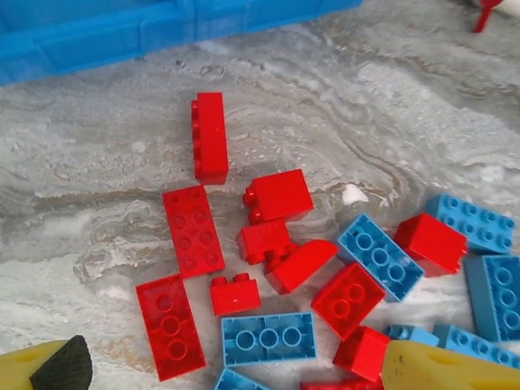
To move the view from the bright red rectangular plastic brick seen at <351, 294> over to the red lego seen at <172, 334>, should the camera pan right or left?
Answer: Left.
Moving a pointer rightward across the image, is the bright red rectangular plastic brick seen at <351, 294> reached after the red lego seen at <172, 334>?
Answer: Yes.
